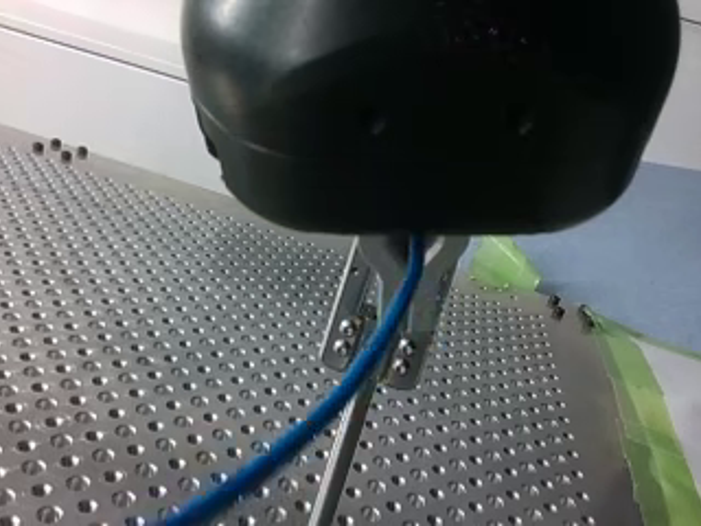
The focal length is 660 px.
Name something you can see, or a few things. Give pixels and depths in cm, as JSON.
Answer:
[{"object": "post", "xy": [336, 467], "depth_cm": 22.3}]

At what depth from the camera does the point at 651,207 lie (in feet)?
3.144

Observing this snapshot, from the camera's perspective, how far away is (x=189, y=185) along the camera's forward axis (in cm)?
69.0

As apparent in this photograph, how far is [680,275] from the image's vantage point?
79.6cm

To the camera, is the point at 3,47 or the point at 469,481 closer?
the point at 469,481

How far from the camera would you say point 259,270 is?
1.747ft

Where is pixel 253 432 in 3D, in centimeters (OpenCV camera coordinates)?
(-4.9, 8.6, 33.6)

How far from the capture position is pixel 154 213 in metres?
0.588

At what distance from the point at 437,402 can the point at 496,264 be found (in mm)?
303

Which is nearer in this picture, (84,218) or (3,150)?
(84,218)

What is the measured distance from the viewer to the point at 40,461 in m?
0.280

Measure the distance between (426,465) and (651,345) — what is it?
38.6 centimetres

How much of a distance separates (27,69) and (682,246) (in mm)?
1070

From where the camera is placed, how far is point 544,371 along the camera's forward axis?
49.7 centimetres

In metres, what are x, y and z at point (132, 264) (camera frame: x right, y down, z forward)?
(-0.156, 0.001, 0.481)

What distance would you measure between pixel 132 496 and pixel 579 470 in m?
0.249

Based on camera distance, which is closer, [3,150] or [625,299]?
[3,150]

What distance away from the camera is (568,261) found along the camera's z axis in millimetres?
792
